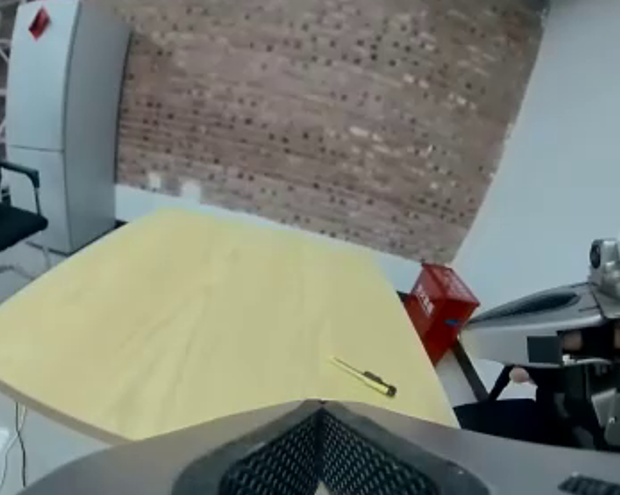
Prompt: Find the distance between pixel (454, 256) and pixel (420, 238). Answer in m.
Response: 0.33

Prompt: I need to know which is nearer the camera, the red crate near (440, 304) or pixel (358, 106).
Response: red crate near (440, 304)

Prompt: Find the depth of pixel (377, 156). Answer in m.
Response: 1.65

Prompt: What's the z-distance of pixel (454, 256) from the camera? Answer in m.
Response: 1.89

